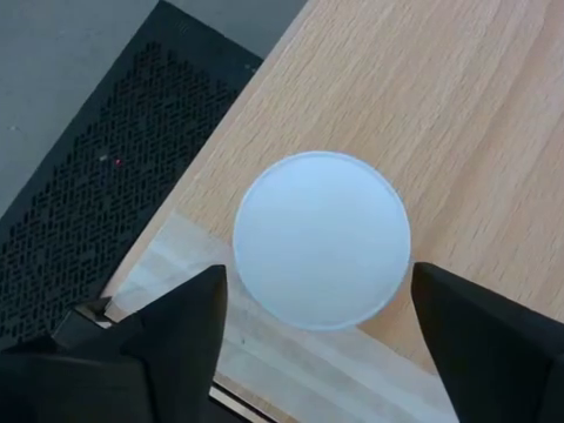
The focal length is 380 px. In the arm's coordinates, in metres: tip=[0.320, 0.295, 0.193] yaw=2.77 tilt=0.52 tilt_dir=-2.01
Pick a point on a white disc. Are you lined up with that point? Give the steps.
White disc: pixel (321, 225)
Where the gripper would land: (319, 281)
Error right in the image: about -0.001 m
Error up in the image: about 0.014 m
Image right, in the arm's axes = (cos(yaw), sin(yaw)) = (cos(2.77), sin(2.77)) = (-0.932, 0.363)
Image up, in the arm's axes = (-sin(yaw), cos(yaw)) = (-0.363, -0.932)
Move = error right * image right + error up * image up = -0.001 * (-0.932, 0.363) + 0.014 * (-0.363, -0.932) = (-0.004, -0.013) m
Target = tip + move = (0.320, 0.295) + (-0.004, -0.013) = (0.316, 0.282) m
Length of the move = sqrt((-0.004)^2 + (-0.013)^2) = 0.014 m
Lined up (within 0.02 m)? 0.014 < 0.02, so yes
